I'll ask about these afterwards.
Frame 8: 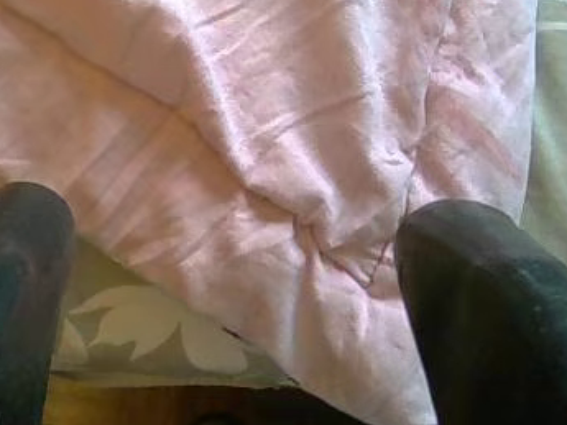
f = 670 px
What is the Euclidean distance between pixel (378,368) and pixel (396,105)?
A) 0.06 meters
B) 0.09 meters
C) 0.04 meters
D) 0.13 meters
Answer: B) 0.09 meters
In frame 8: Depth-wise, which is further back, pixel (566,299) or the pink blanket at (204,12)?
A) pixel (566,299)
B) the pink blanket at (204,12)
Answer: B) the pink blanket at (204,12)
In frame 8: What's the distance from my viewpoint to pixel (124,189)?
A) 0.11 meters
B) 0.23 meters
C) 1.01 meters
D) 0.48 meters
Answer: B) 0.23 meters
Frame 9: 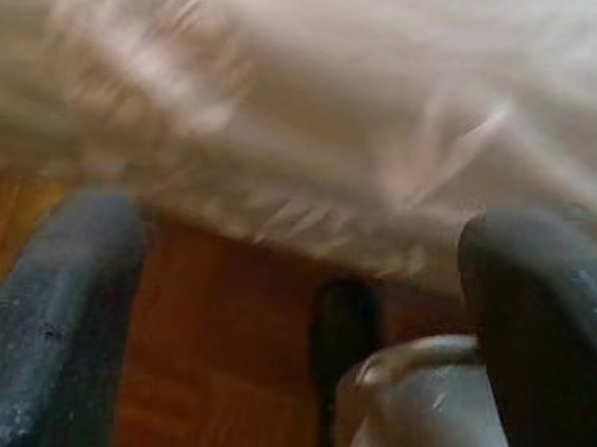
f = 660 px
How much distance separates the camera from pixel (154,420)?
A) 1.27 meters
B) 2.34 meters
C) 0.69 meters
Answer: C) 0.69 meters
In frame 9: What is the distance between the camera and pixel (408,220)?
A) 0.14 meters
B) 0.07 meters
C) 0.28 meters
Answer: C) 0.28 meters
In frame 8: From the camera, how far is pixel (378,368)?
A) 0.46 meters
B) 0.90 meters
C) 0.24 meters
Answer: C) 0.24 meters
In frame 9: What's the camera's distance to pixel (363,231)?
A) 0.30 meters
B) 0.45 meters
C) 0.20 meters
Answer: A) 0.30 meters
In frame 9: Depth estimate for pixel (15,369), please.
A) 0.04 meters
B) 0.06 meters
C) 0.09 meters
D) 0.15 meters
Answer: B) 0.06 meters
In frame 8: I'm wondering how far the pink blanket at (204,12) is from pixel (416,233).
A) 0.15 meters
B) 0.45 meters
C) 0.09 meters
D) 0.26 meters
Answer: A) 0.15 meters
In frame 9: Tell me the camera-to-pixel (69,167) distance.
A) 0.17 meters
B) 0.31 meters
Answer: B) 0.31 meters
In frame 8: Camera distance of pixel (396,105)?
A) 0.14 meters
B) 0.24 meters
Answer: B) 0.24 meters
